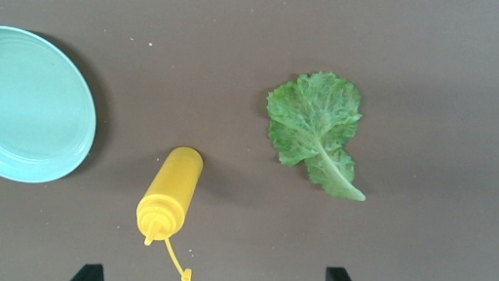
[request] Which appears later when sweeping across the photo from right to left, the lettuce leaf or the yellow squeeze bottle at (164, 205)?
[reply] the yellow squeeze bottle
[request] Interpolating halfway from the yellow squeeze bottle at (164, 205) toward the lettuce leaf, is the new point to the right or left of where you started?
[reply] right
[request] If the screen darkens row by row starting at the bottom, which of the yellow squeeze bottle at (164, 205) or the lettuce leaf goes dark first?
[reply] the yellow squeeze bottle
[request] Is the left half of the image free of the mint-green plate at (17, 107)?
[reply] no
